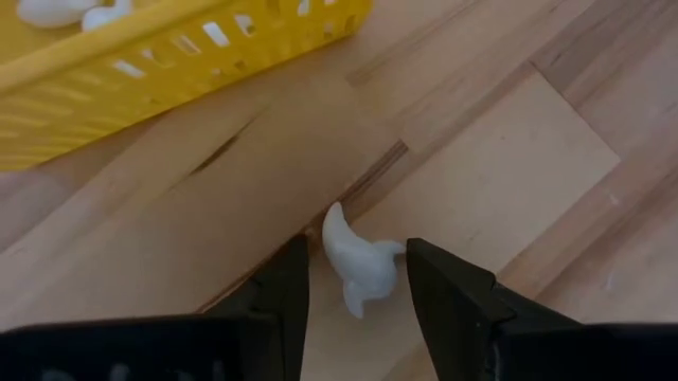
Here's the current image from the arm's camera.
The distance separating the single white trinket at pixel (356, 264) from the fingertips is 0.01 metres.
